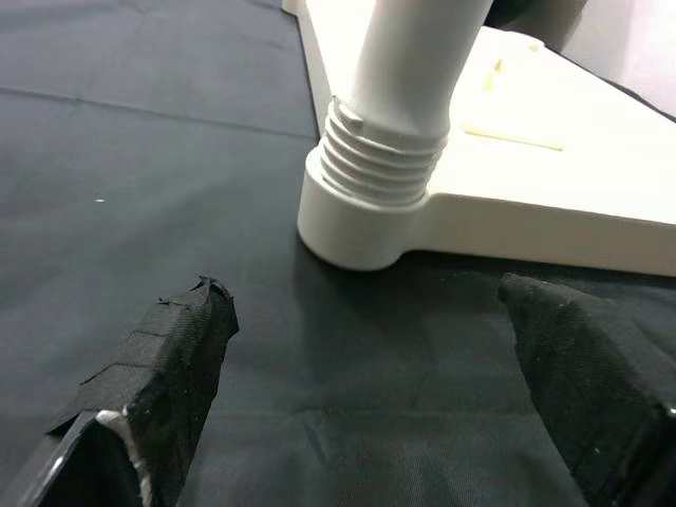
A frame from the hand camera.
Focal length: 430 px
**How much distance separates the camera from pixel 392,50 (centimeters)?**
Looks like 13 cm.

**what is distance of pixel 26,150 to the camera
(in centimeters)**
It's 21 cm away.

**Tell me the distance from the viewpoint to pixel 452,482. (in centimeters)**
13 cm, roughly.

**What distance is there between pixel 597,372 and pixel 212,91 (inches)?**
Close to 12 in.

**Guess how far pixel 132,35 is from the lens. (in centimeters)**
Roughly 36 cm.

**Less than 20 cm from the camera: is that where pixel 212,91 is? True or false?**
false

